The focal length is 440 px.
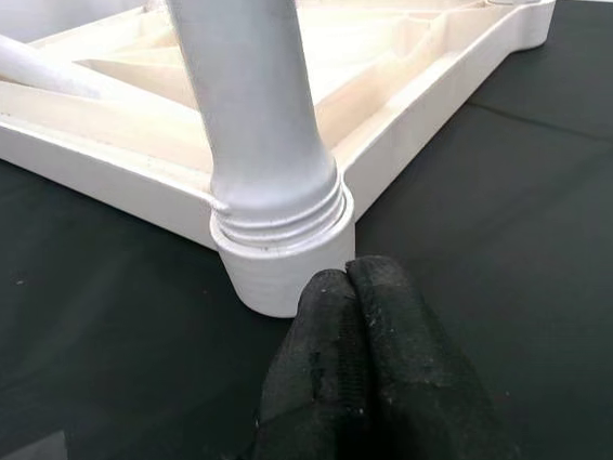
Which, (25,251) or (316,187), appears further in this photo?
(25,251)

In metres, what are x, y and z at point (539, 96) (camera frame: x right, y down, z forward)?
(0.151, -0.087, 0.279)

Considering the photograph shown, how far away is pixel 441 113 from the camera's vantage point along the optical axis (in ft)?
0.782

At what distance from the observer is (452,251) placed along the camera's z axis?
178mm

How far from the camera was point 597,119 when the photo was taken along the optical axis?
0.248 m

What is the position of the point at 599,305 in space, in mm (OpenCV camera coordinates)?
(101, 26, 146)

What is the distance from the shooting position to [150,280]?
0.184m

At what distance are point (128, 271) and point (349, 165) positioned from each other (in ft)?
0.340

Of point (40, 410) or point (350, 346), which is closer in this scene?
point (350, 346)

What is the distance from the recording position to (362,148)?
0.184 meters

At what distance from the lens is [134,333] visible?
16.5cm

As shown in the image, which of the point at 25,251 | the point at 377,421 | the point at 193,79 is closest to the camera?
the point at 377,421

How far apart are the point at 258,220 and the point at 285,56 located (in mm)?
46

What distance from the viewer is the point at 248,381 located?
141mm

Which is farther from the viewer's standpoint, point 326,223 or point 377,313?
point 326,223

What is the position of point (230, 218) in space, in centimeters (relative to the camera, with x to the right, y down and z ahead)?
(-2.3, -0.3, 13.3)

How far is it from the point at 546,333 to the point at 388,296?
0.095 metres

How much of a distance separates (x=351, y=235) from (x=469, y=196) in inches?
3.52

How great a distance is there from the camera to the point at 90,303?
0.179 m

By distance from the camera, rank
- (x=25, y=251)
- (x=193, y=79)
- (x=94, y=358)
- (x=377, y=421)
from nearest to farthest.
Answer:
(x=377, y=421)
(x=193, y=79)
(x=94, y=358)
(x=25, y=251)

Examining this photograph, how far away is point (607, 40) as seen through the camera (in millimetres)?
349

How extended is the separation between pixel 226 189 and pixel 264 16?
4.8cm

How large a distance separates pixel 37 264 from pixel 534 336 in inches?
8.20
